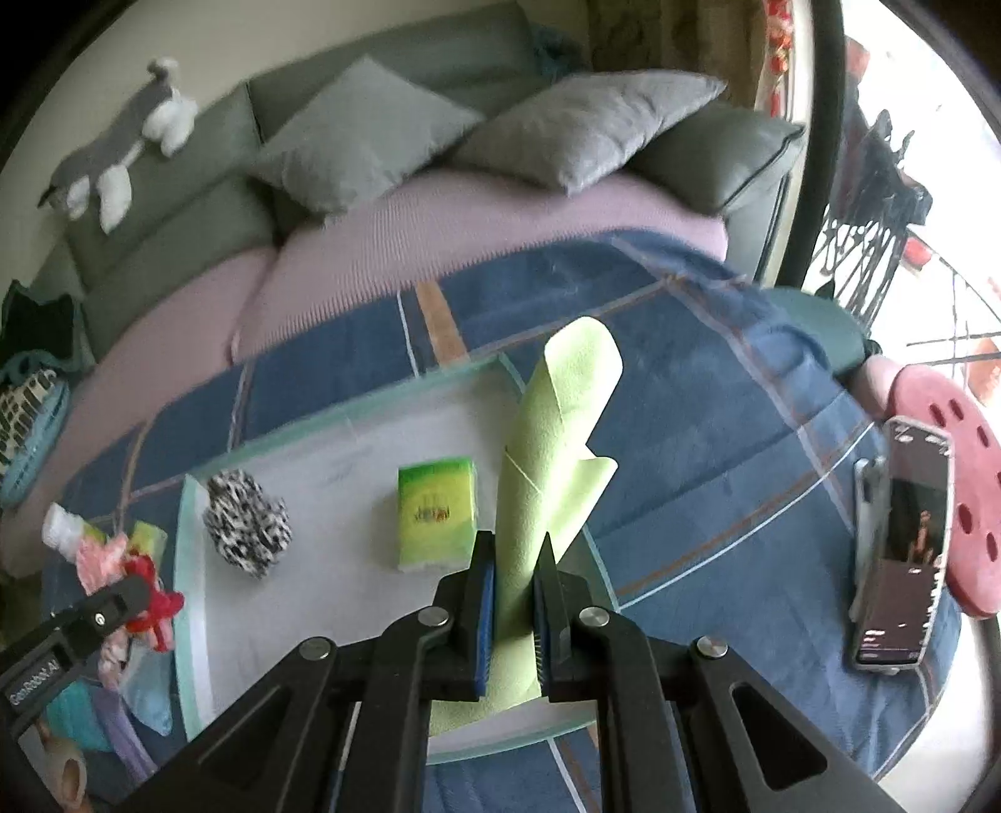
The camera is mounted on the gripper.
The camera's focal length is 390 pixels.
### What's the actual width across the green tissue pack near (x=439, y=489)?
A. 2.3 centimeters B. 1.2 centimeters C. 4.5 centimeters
C

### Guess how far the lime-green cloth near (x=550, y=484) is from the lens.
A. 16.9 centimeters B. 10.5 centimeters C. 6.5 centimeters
B

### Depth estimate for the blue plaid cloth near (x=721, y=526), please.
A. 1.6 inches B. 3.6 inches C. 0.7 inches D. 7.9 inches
D

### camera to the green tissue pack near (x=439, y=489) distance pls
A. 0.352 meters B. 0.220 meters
B

